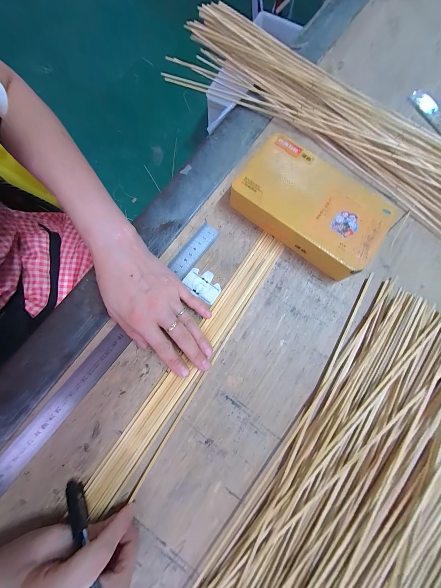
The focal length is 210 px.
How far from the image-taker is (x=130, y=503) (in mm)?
210

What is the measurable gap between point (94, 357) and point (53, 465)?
0.375 ft

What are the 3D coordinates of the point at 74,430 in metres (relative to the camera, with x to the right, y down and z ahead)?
(-0.161, 0.151, 0.232)

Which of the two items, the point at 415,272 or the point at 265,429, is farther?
the point at 415,272

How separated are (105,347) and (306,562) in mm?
292

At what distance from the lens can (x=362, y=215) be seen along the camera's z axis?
0.832ft

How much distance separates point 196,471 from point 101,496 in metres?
0.098

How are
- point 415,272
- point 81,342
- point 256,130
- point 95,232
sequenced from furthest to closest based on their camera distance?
point 256,130 > point 415,272 > point 81,342 > point 95,232

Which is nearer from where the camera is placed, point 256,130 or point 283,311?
point 283,311

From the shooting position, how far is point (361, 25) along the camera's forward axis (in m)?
0.365

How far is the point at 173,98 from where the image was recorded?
107.5 cm

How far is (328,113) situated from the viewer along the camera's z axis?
0.302 meters

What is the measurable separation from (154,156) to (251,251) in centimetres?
107.6

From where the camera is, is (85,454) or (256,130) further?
(256,130)

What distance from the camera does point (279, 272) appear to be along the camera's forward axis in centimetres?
27.3

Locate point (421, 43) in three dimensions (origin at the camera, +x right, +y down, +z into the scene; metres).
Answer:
(0.350, -0.435, 0.365)

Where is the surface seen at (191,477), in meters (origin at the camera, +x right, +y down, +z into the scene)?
(-0.031, 0.197, 0.225)

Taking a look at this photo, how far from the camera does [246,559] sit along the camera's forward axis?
20.3cm

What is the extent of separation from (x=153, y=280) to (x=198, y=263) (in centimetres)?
6.5

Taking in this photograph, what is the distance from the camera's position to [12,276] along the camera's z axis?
0.272 metres

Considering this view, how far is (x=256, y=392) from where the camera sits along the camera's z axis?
24.4cm

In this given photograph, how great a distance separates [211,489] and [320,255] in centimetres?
28.6

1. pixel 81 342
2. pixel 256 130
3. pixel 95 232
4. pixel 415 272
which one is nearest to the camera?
pixel 95 232
